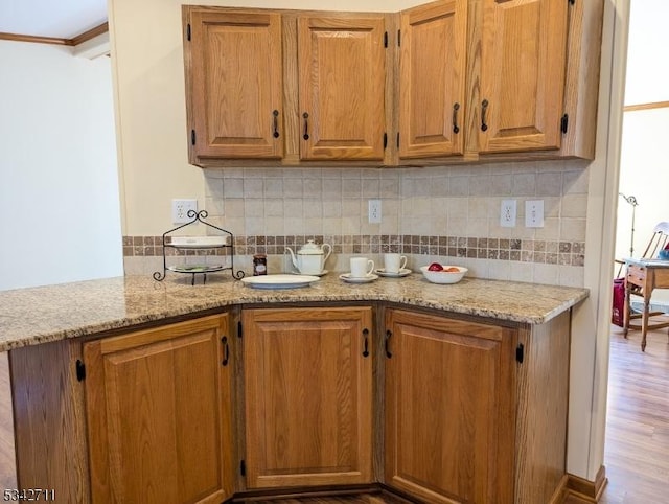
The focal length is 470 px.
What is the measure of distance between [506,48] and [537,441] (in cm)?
144

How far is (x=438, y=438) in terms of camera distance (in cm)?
175

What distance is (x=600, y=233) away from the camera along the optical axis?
1.85m

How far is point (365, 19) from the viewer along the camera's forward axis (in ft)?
6.63

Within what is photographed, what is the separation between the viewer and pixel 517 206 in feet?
6.82

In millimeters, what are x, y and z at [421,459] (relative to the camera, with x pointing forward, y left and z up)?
(1812, -338, -803)

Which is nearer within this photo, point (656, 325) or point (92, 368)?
point (92, 368)

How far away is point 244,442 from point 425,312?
2.95ft

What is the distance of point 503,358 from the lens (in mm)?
1561

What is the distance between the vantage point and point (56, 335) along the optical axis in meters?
1.27

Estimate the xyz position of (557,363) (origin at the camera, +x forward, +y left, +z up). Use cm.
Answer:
(181, -86, -43)

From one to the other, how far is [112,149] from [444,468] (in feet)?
12.6

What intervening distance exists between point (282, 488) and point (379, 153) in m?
1.49

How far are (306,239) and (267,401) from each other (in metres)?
0.85

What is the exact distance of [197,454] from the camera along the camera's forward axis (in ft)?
5.62

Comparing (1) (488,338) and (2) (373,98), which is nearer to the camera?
(1) (488,338)

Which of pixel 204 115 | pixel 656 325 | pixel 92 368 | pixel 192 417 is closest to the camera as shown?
pixel 92 368

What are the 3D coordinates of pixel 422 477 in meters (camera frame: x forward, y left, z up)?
(1.82, -0.34, -0.87)

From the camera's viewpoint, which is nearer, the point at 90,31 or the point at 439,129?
the point at 439,129

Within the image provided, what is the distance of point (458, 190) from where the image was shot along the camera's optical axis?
89.0 inches

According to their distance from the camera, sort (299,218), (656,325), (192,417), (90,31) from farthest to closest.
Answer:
(656,325) → (90,31) → (299,218) → (192,417)

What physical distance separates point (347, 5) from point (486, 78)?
0.90 metres

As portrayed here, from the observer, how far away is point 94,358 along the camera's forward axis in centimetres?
140
